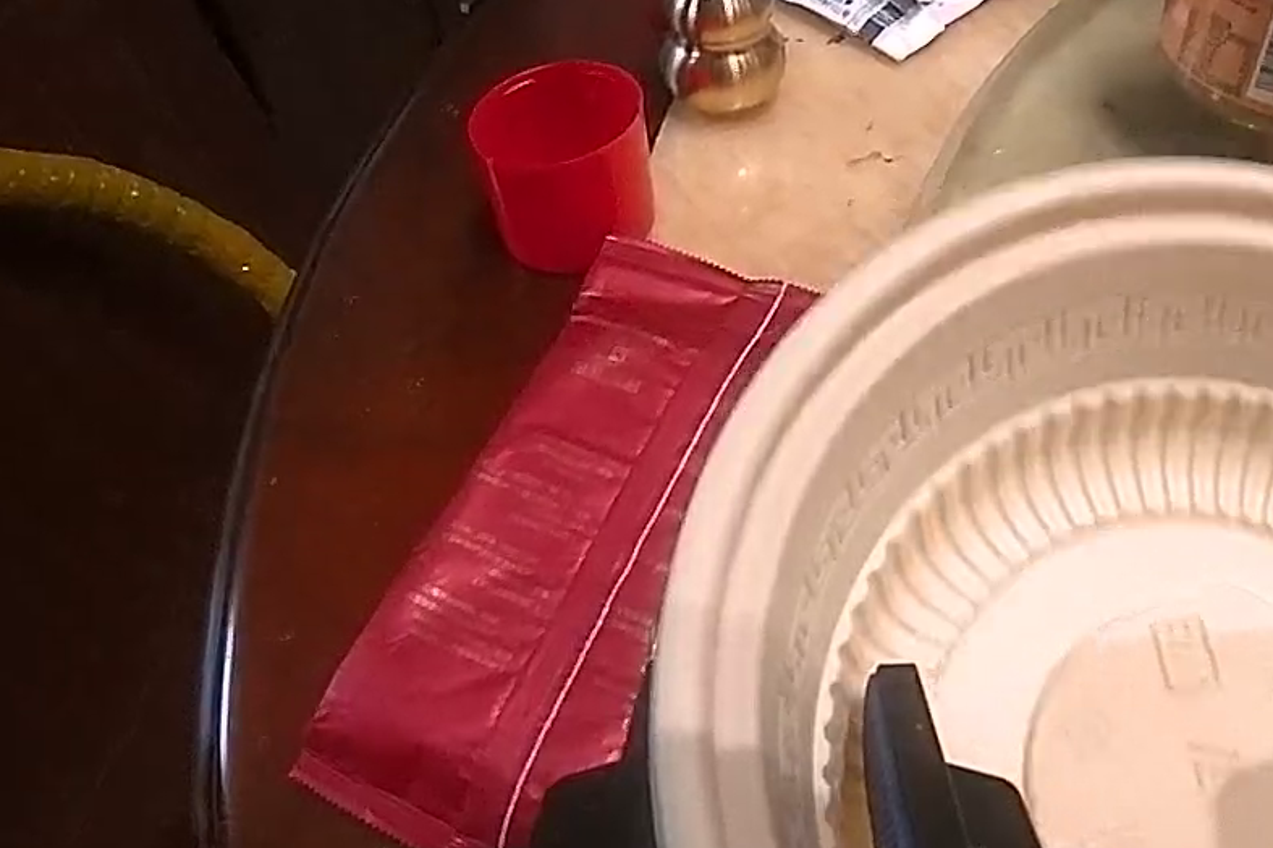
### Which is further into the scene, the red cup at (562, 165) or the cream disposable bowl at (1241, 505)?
red cup

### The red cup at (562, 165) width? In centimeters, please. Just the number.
5.1

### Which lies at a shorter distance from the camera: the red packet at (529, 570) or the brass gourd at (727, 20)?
red packet

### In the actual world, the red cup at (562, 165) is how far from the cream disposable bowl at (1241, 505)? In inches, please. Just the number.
8.0

